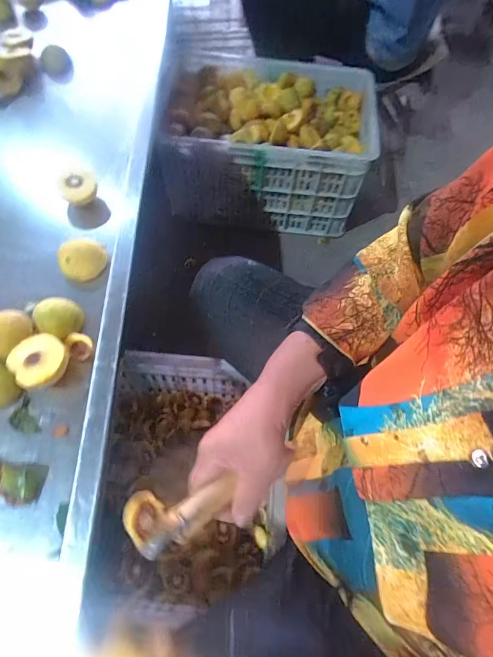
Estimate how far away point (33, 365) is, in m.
0.405
